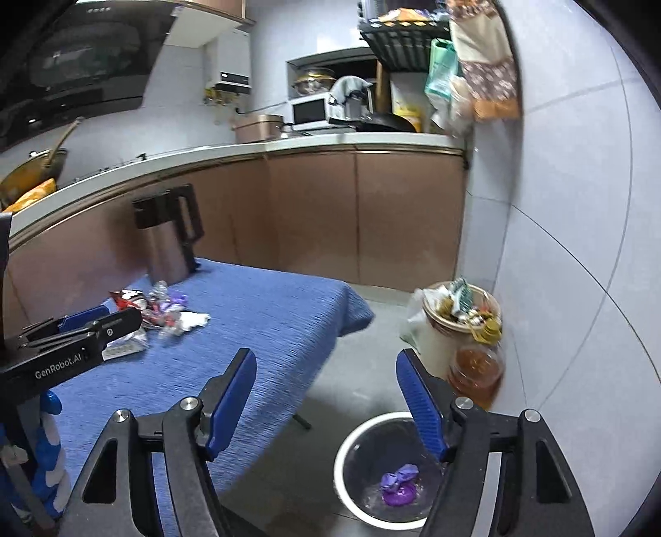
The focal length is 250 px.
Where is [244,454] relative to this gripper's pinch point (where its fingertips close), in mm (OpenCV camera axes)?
(-94, 153, 103)

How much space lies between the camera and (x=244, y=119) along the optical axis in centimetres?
128.3

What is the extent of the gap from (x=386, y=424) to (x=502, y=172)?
0.805 metres

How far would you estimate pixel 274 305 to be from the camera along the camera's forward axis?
0.463 meters

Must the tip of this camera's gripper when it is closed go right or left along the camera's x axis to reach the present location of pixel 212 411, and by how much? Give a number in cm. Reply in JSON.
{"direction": "left", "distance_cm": 3.9}

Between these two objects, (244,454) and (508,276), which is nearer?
(244,454)

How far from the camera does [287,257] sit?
1.347 meters

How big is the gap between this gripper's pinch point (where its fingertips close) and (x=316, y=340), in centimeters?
27.4

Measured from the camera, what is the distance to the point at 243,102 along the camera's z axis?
1461 mm

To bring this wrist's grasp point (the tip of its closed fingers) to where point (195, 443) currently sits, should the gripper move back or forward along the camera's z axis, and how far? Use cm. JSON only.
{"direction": "back", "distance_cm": 7.1}

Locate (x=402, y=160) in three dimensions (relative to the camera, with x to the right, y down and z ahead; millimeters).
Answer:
(303, -504, 893)

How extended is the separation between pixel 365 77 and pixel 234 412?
1936 millimetres

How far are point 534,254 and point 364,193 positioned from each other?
28.85 inches

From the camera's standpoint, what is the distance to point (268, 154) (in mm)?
1094

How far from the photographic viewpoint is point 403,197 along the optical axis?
96.8cm

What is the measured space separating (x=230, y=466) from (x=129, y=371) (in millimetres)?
247

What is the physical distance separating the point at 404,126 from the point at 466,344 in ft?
2.979

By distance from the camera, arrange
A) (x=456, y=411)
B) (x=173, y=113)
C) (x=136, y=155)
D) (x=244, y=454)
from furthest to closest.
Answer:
(x=173, y=113)
(x=136, y=155)
(x=244, y=454)
(x=456, y=411)

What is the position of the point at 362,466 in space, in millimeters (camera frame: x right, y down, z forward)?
(77, 387, 447)

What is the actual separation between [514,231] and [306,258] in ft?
3.193

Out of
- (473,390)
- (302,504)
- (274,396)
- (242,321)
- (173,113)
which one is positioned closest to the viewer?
(274,396)

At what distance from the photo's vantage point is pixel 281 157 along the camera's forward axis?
1.080m

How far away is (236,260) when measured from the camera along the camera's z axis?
3.524 feet

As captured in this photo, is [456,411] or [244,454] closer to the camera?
[456,411]

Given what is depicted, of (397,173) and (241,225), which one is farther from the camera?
(241,225)

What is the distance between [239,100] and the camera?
4.674 feet

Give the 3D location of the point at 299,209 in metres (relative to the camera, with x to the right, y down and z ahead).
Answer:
(-0.130, -0.375, 1.179)
